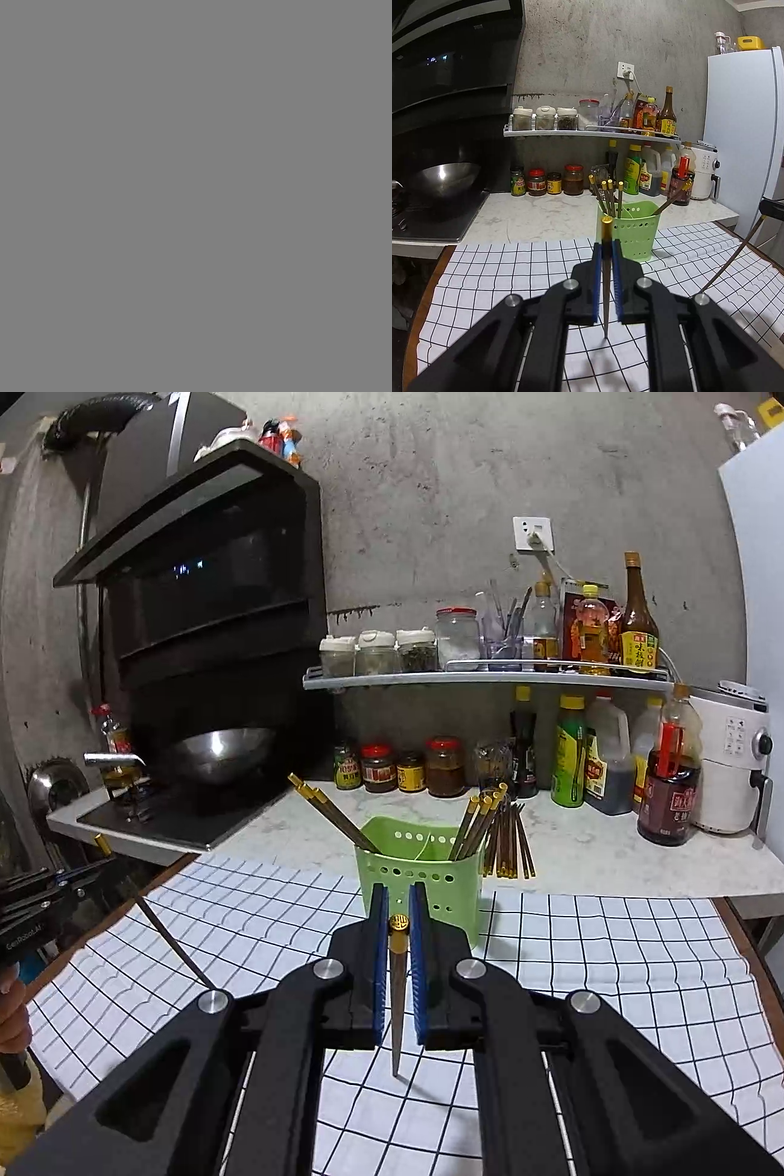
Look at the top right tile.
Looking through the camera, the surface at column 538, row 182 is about eighty centimetres away.
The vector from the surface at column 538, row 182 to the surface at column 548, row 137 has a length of twenty-one centimetres.
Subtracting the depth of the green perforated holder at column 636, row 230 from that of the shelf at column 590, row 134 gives thirty-two centimetres.
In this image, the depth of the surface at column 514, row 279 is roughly thirty-five centimetres.
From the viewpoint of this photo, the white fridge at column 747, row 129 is sixty-three centimetres away.
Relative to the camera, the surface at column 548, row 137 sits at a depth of eighty-one centimetres.
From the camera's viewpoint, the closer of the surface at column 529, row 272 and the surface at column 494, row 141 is the surface at column 529, row 272.
